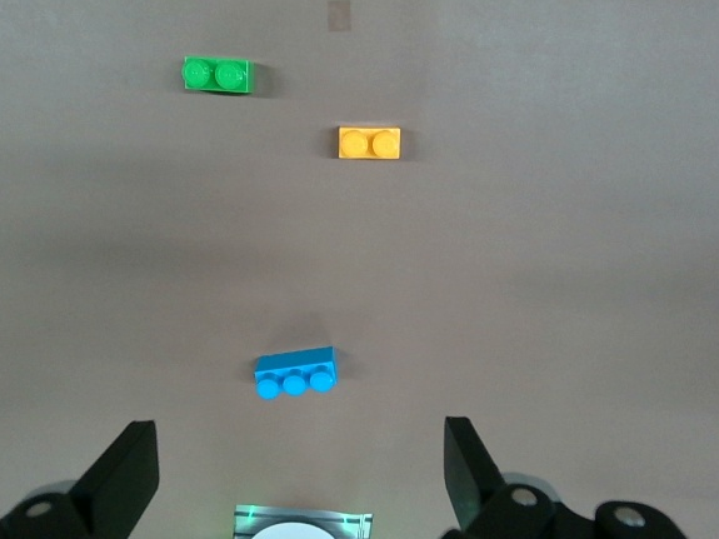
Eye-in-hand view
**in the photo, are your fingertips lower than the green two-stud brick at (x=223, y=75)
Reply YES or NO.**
YES.

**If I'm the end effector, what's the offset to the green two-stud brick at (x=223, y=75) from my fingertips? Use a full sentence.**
My fingers reach the green two-stud brick at (x=223, y=75) once I move 9.6 cm left, 19.7 cm up and 31.7 cm forward.

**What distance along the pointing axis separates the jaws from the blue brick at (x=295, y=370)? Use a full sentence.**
Along the gripper's pointing direction, the blue brick at (x=295, y=370) lies ahead of the fingertips by 40.4 cm.

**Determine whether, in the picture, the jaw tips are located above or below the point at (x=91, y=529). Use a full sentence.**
The jaw tips appear above the point at (x=91, y=529) in the picture.

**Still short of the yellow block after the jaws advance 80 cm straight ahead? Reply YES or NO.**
NO.

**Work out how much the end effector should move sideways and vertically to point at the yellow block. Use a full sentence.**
To line the gripper up with the yellow block, it should move 3.5 cm right and 13.4 cm up.

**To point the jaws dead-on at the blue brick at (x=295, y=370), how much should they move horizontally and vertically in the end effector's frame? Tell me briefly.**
Move 3.6 cm left and 12.4 cm down.

